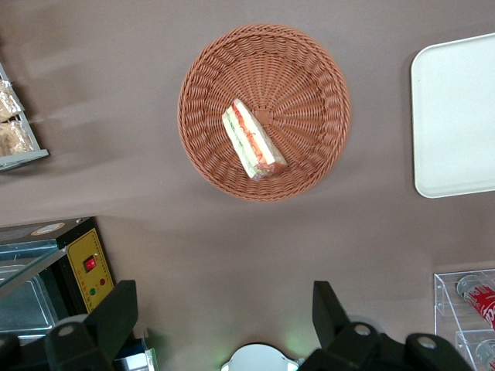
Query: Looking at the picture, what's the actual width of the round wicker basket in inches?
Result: 11.4
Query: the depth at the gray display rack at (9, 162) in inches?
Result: 21.4
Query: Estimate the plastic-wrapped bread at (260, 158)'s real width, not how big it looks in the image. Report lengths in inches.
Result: 2.2
